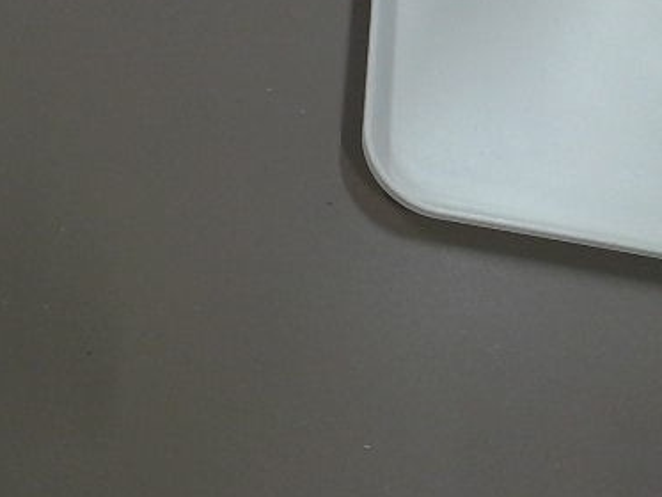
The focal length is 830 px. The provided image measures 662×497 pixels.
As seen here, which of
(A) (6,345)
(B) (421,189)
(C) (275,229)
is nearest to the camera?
(A) (6,345)

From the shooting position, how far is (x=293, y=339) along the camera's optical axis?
0.323m

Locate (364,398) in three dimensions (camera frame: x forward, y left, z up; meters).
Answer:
(0.323, -0.013, -0.058)

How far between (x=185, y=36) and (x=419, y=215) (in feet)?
0.424

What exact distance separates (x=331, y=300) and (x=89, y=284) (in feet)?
0.313

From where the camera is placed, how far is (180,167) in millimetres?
336

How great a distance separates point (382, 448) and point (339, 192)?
10.6 cm

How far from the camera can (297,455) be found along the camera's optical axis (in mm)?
308

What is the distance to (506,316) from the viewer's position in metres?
0.353

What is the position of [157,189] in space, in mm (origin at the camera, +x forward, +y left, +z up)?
(330, 70, 24)

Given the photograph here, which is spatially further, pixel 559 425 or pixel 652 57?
pixel 652 57

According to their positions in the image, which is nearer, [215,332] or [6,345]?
[6,345]

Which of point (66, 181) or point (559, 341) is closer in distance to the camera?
point (66, 181)

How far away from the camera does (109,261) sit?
1.030 feet

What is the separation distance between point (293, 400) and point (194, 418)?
0.039 metres

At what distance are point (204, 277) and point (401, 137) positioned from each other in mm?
111

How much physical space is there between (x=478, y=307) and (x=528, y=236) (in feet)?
0.142

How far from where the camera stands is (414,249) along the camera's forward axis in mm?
352

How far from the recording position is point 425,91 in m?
0.381

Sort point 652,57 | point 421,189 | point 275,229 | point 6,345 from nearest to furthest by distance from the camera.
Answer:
point 6,345, point 275,229, point 421,189, point 652,57

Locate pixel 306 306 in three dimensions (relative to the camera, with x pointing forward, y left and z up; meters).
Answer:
(0.330, 0.010, -0.023)

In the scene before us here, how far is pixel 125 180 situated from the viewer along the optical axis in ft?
1.075

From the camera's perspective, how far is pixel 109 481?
0.939ft
